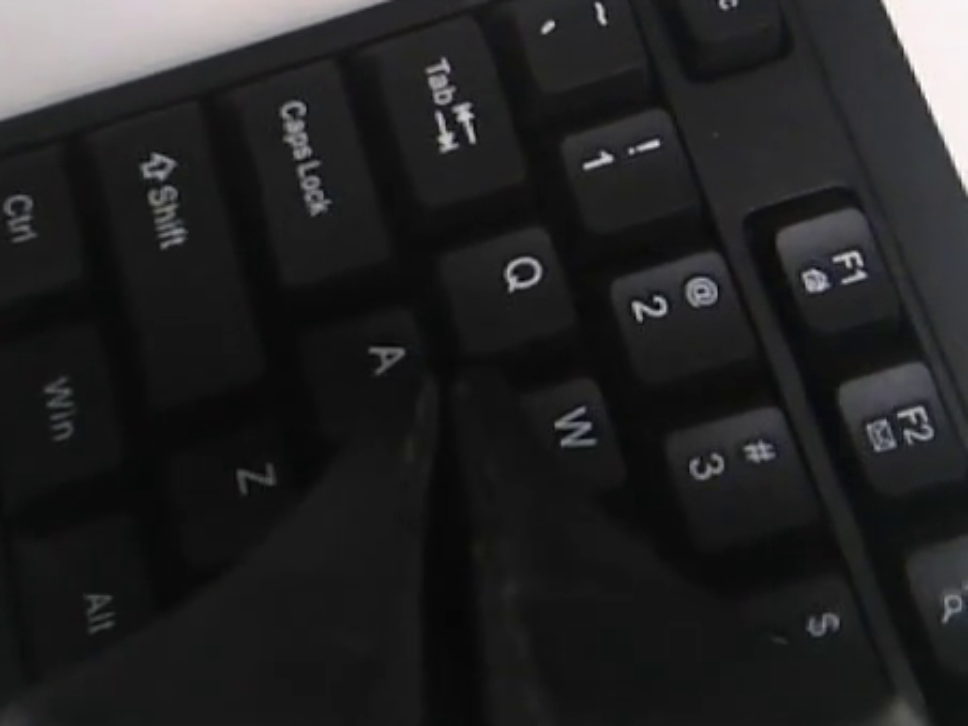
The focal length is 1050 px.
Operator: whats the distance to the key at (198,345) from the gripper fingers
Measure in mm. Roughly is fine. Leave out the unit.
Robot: 35
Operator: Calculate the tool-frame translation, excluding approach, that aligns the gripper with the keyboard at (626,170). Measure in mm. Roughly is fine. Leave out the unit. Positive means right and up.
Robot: (23, 32)
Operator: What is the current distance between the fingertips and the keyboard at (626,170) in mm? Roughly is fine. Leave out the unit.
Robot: 46
